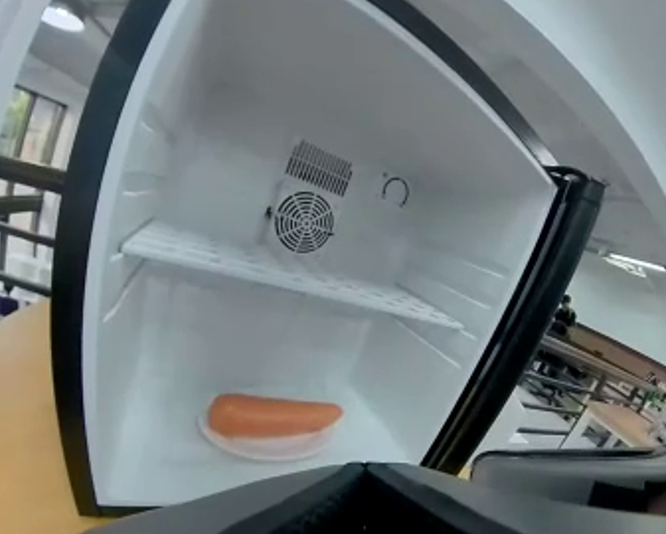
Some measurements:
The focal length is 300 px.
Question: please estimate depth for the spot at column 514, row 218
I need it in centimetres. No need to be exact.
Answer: around 32 cm

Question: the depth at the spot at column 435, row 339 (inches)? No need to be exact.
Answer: around 15 in

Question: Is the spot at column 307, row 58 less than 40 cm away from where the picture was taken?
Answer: yep

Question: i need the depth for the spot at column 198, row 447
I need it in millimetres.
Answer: around 275 mm

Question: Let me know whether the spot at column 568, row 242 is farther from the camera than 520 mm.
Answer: nope

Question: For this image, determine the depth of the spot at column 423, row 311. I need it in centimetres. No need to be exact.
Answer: around 33 cm

